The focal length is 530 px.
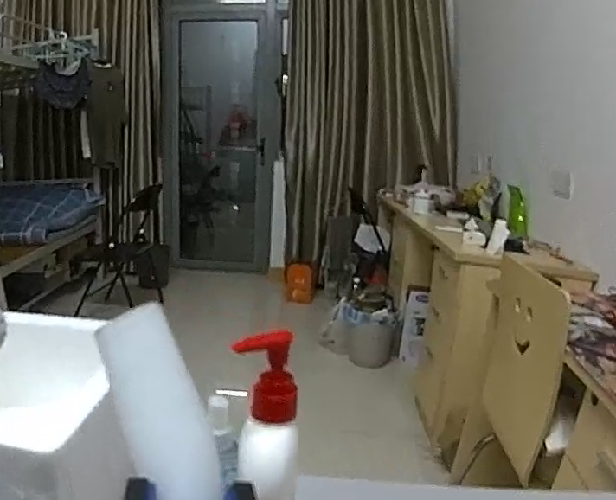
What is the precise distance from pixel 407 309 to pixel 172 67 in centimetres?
248.7

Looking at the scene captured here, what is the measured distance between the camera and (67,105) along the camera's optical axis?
269.3 cm

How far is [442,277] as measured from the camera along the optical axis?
6.426 feet

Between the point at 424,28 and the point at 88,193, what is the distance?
8.663 feet

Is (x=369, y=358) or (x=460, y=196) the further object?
(x=460, y=196)

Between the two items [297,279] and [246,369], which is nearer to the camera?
[246,369]

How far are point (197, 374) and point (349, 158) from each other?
79.18 inches

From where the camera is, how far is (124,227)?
311.0cm

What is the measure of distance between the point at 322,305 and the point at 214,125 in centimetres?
155.1

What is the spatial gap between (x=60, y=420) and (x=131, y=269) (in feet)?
10.718

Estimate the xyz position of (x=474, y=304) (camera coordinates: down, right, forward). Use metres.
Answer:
(0.162, 0.566, 1.731)

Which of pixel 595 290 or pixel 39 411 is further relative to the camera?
pixel 595 290

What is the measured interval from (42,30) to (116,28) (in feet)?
1.903

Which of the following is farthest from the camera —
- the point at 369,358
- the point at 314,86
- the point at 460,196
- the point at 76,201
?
the point at 314,86

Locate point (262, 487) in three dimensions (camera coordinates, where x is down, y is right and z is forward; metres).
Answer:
(0.135, -0.023, 0.282)

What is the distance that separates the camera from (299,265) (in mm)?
3434

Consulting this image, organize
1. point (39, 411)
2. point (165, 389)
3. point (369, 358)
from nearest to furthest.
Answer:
1. point (165, 389)
2. point (39, 411)
3. point (369, 358)

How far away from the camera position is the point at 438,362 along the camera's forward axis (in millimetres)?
1914

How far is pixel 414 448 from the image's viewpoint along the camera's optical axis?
1874 mm

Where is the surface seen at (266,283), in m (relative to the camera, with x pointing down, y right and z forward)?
(0.240, -0.295, 3.808)

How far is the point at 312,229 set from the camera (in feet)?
12.385

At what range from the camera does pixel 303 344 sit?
2756 mm

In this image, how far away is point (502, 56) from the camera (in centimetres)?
273.4
